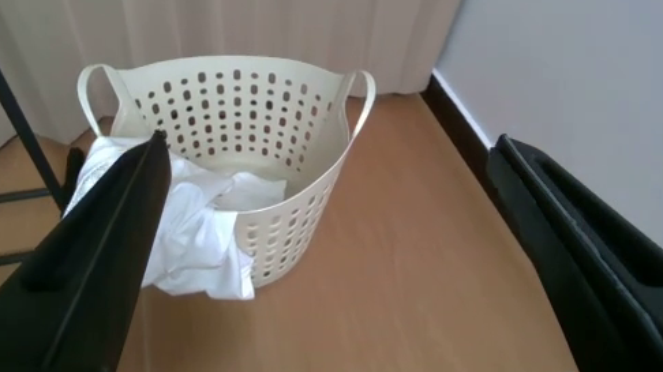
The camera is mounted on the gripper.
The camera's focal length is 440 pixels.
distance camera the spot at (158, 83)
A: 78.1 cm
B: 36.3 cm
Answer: A: 78.1 cm
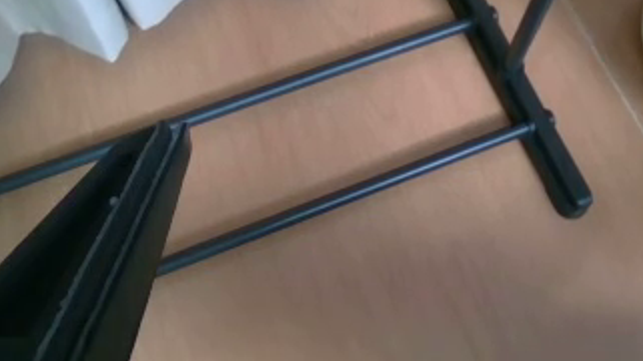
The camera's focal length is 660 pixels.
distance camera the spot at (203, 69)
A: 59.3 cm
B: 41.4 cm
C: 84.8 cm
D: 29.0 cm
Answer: C: 84.8 cm
